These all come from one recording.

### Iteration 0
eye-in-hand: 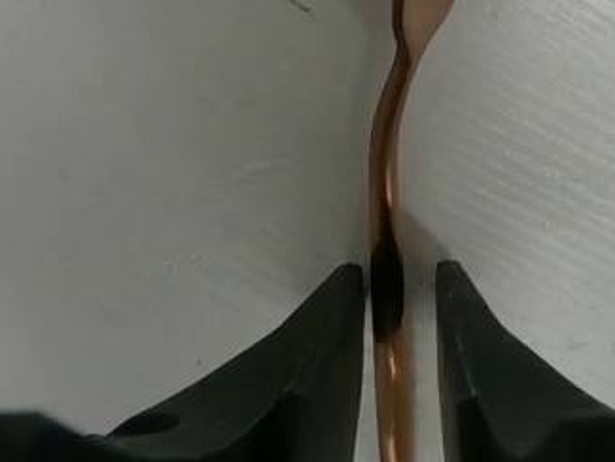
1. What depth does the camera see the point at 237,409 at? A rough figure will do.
around 8 cm
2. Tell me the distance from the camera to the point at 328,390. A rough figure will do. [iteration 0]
around 9 cm

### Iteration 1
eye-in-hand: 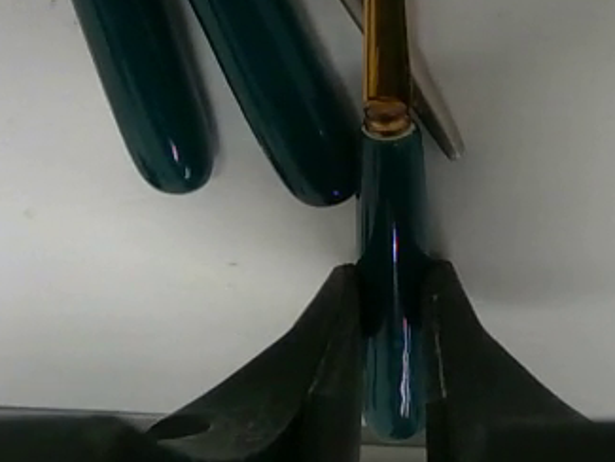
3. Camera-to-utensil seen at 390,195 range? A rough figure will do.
around 12 cm
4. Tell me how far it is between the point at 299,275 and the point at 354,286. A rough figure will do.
around 3 cm
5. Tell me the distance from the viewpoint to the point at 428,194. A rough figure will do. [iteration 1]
around 13 cm
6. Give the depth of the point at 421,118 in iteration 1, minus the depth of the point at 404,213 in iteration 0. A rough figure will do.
-3 cm
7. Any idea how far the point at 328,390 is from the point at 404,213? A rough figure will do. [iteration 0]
around 6 cm
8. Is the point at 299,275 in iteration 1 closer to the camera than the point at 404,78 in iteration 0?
no
